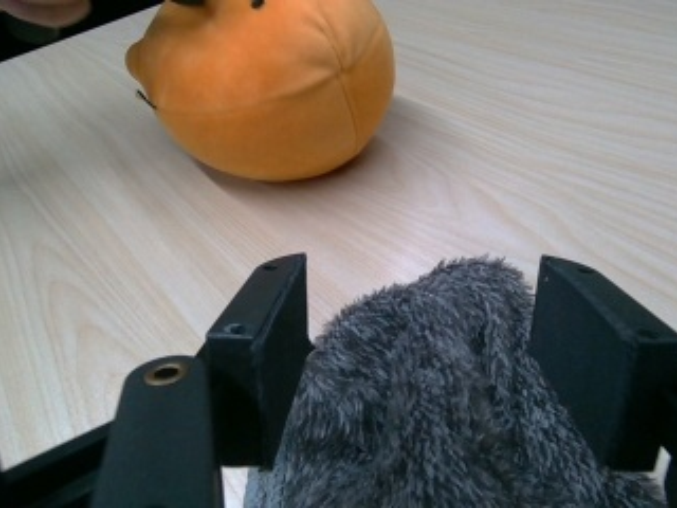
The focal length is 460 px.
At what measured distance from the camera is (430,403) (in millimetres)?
123

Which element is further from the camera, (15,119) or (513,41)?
(15,119)

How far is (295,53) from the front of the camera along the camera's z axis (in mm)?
208

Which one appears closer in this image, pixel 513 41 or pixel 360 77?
pixel 360 77

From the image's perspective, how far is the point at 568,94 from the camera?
0.937 feet

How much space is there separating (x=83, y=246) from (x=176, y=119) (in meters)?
0.09

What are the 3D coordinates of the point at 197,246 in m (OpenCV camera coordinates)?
(-0.072, -0.004, 0.246)

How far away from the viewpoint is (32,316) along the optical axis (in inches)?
9.11

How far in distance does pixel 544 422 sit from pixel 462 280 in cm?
5.5

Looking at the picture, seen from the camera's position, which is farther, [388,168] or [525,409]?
[388,168]

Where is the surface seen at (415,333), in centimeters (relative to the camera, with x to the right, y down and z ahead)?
(2.4, 2.4, 13.9)

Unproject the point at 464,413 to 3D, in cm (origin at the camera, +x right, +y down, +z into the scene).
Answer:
(3.4, 4.3, 12.1)

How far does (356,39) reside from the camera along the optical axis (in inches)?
8.44

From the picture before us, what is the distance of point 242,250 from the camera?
237 mm

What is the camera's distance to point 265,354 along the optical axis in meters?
0.07

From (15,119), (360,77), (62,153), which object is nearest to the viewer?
(360,77)

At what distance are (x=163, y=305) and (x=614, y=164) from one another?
0.780 feet

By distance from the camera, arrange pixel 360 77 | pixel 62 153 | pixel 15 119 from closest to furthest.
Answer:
pixel 360 77
pixel 62 153
pixel 15 119

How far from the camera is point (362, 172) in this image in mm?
265

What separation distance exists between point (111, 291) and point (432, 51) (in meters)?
0.29

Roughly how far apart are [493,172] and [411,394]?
0.16 metres

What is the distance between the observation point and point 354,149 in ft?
0.81

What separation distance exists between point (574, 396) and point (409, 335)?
0.201ft
